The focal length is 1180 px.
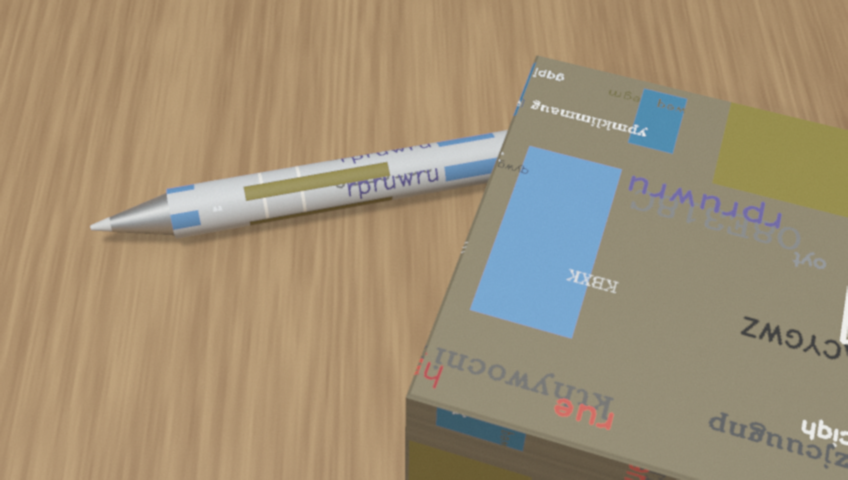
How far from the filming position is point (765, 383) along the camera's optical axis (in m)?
0.232

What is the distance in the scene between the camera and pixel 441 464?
24.8cm

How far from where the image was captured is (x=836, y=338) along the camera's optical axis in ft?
0.781

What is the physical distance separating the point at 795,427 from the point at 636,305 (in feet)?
0.128

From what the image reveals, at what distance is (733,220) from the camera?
0.255 metres

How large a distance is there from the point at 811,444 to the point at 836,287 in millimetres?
38

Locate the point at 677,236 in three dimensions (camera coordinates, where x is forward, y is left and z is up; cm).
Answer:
(25.3, -5.4, 0.1)

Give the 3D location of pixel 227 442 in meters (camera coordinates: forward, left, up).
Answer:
(0.288, 0.048, -0.049)

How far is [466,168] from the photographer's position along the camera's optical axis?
32.6 centimetres

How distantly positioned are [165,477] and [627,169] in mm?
130

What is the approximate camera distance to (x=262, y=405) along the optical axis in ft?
0.964

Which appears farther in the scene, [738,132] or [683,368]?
[738,132]

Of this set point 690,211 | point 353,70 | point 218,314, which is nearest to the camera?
point 690,211

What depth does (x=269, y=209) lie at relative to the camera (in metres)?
0.318

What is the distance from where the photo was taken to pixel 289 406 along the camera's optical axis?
29.4 cm

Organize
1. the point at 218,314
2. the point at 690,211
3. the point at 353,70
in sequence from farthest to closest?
the point at 353,70 → the point at 218,314 → the point at 690,211

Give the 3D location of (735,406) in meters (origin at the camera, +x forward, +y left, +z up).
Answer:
(0.228, -0.060, -0.032)

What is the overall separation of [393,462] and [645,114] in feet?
0.334

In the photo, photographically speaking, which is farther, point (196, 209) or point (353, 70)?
point (353, 70)

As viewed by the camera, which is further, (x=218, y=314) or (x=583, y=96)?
(x=218, y=314)

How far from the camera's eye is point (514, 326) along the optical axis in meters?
0.238

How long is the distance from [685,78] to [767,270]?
0.420 ft

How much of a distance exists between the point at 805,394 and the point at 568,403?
0.046 m
